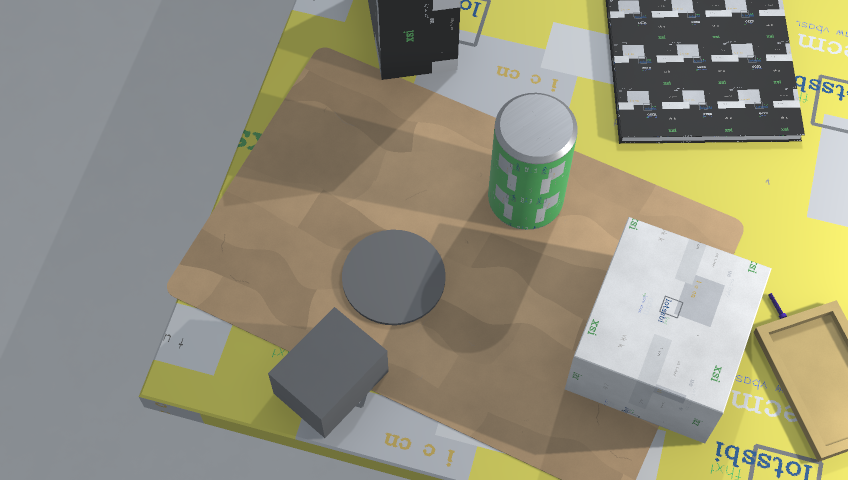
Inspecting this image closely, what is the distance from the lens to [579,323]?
1.126 metres

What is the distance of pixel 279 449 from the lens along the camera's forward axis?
2.058m

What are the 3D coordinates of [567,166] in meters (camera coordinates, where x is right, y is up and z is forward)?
(0.116, 0.059, 1.090)

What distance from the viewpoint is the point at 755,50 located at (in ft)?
4.057

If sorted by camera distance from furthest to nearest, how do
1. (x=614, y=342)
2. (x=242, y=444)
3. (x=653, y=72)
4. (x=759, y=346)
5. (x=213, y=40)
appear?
(x=213, y=40)
(x=242, y=444)
(x=653, y=72)
(x=759, y=346)
(x=614, y=342)

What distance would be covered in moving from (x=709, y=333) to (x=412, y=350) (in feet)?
0.793

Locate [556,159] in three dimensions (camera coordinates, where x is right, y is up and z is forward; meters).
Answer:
(0.104, 0.063, 1.060)

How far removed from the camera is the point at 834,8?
4.174 feet

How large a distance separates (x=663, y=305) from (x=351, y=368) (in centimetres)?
24.9

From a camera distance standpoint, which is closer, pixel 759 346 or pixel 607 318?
pixel 607 318

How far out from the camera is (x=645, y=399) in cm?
105.0

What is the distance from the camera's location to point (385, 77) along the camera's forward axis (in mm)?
1230

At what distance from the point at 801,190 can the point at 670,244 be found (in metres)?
0.178

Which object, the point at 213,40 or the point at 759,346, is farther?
the point at 213,40

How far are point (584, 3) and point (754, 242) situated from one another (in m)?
0.285

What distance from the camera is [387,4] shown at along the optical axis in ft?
3.715

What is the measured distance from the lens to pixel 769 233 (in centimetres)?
116.5
